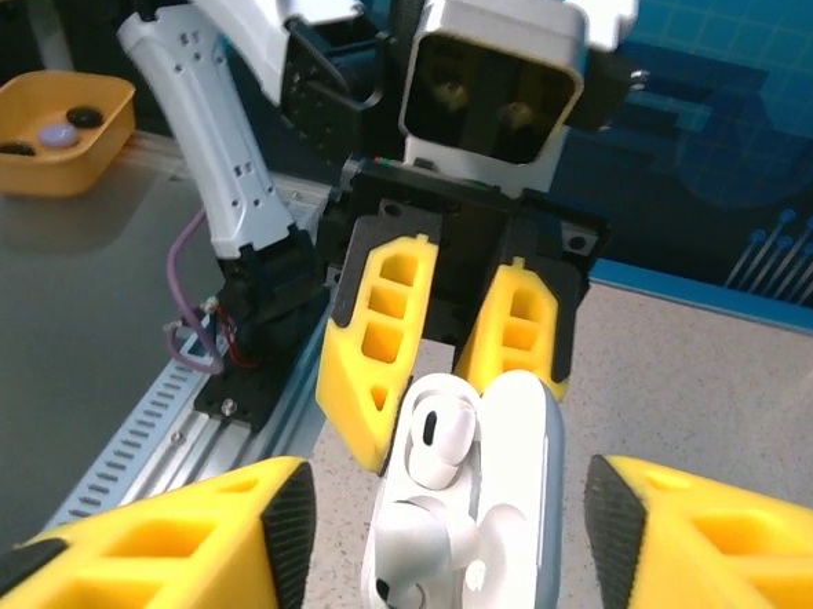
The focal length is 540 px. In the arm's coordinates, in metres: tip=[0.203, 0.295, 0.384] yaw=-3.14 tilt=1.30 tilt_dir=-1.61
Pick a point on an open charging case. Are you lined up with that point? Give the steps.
Open charging case: at (520, 488)
Spot straight below the gripper: (428, 547)
Offset right in the image ≈ 0.017 m
Offset up in the image ≈ 0.009 m
Image right, in the arm's axes = (cos(yaw), sin(yaw)) = (cos(-3.14), sin(-3.14)) = (-1.000, -0.002)
Image up, in the arm's axes = (-sin(yaw), cos(yaw)) = (0.002, -1.000)
Move = offset right × image right + offset up × image up = 0.017 × (-1.000, -0.002) + 0.009 × (0.002, -1.000) = (-0.017, -0.009) m
New position = tip + move = (0.203, 0.295) + (-0.017, -0.009) = (0.186, 0.286) m
Length of the move = √((-0.017)² + (-0.009)²) = 0.019 m
Lined up (within 0.02 m)? 0.019 < 0.02, so yes
